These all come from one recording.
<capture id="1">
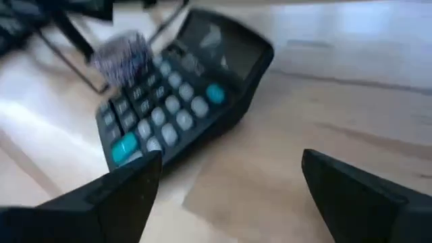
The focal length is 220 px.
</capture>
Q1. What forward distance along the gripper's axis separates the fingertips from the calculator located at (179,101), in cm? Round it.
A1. 5

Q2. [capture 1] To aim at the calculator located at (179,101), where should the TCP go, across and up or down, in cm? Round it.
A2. left by 4, then up by 2

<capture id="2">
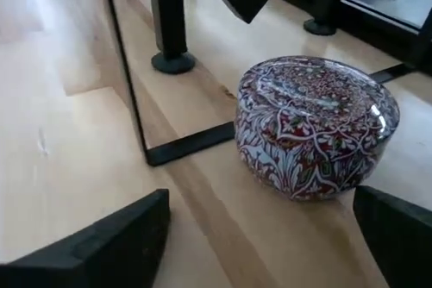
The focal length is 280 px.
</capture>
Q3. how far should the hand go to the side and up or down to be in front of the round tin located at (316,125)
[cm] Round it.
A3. right by 2, then up by 3

